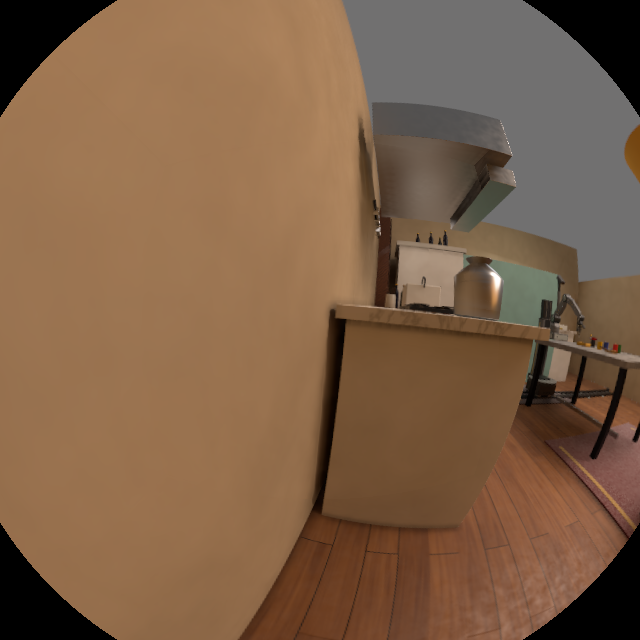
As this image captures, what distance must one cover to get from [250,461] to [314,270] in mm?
395

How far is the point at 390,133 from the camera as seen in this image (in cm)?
87.5

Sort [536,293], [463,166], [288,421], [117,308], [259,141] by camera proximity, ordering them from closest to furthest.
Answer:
[117,308] → [259,141] → [288,421] → [463,166] → [536,293]

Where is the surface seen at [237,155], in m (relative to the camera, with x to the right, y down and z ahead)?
(-0.090, -0.179, 0.193)

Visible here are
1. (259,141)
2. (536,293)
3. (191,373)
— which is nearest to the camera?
(191,373)

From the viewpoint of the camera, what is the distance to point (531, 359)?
95.99 inches

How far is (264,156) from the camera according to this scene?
24.0 centimetres

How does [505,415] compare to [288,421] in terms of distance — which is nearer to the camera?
[288,421]

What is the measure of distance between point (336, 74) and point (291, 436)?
1112mm

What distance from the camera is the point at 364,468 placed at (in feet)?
2.226

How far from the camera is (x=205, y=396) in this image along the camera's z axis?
7.92 inches

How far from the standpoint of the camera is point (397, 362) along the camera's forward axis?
25.01 inches

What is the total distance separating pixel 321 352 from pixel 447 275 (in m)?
2.894

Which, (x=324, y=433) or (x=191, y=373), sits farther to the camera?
(x=324, y=433)

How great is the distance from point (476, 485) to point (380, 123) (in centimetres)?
174.2

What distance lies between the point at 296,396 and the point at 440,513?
0.836 m

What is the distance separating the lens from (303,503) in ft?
2.040

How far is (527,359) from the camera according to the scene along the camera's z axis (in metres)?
0.510

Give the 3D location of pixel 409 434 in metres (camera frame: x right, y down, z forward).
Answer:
(0.287, 0.368, 0.632)

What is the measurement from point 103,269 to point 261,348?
0.761 ft

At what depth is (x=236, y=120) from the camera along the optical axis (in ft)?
0.561

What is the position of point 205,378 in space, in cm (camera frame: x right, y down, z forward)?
(-11.3, 5.8, 20.1)

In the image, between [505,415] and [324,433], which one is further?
[324,433]
